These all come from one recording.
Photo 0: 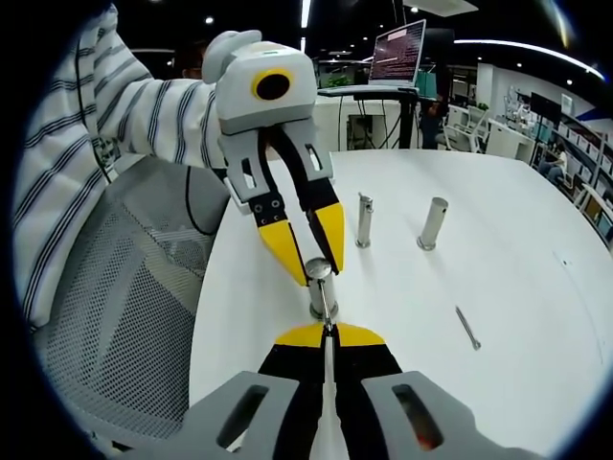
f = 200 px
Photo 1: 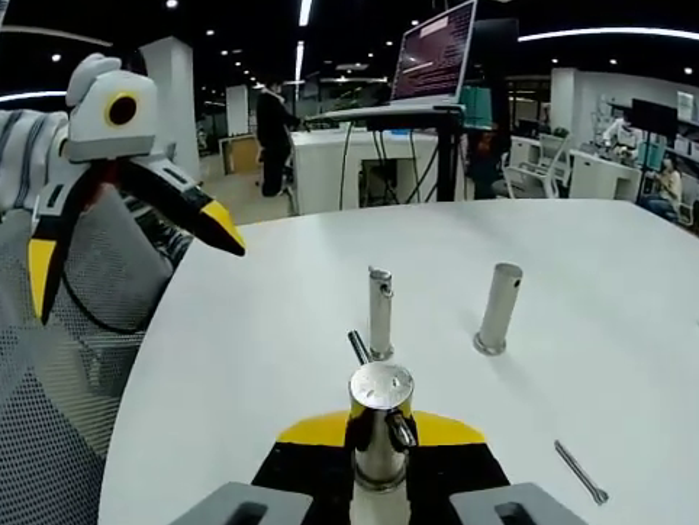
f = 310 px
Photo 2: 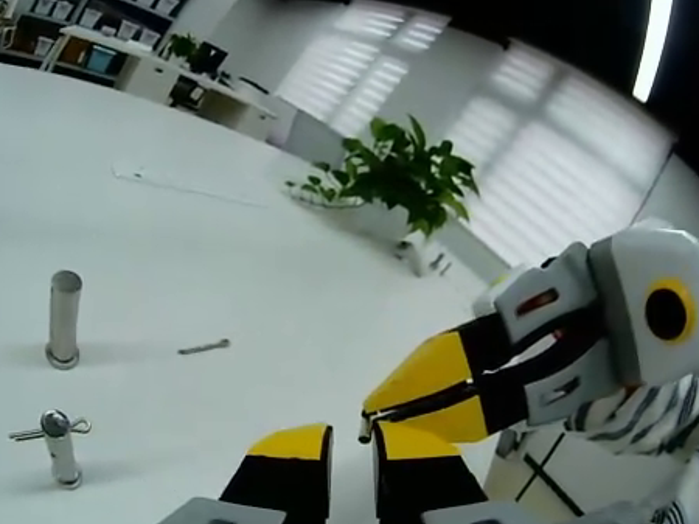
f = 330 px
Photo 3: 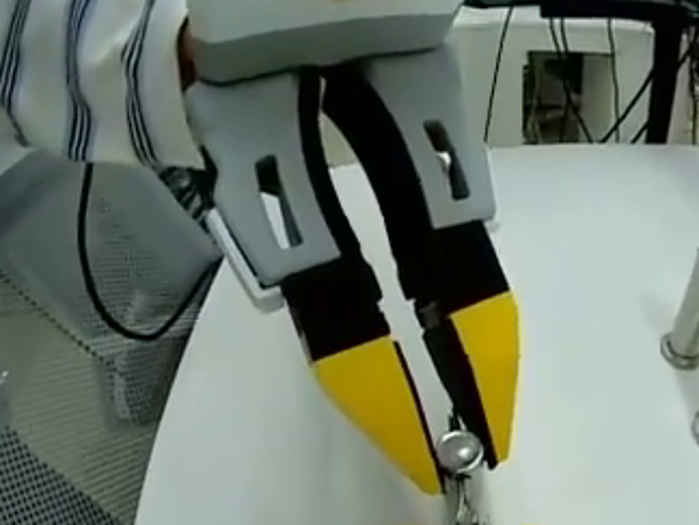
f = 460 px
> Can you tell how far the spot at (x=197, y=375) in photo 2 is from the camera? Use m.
0.221 m
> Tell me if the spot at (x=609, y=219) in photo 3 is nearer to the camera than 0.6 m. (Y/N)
Y
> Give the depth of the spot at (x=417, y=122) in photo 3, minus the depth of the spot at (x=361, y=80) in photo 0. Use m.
-3.863 m
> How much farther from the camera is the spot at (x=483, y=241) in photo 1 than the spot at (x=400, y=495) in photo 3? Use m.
0.208 m
